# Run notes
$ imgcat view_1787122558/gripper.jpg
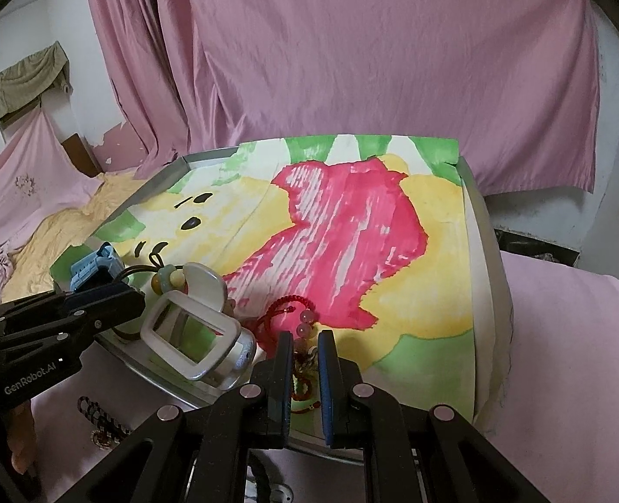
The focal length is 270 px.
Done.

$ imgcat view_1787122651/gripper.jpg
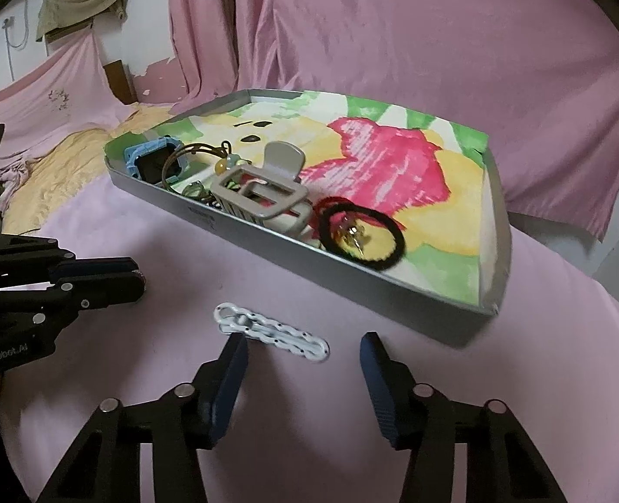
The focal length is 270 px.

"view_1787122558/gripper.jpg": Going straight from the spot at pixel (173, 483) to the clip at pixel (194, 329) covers 5 inches.
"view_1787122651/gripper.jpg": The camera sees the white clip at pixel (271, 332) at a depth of 5 inches.
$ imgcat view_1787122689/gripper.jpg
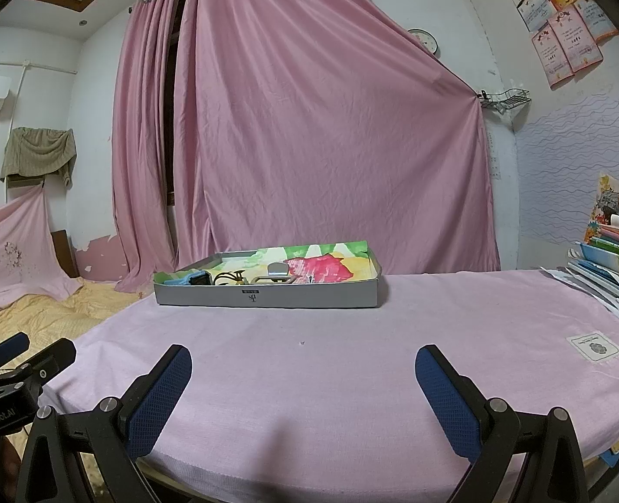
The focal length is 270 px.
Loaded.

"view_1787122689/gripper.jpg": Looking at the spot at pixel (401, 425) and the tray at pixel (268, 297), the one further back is the tray at pixel (268, 297).
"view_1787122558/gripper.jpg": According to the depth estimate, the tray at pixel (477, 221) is 6 inches from the camera.
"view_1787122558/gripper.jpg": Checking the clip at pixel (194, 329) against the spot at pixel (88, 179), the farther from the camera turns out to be the spot at pixel (88, 179).
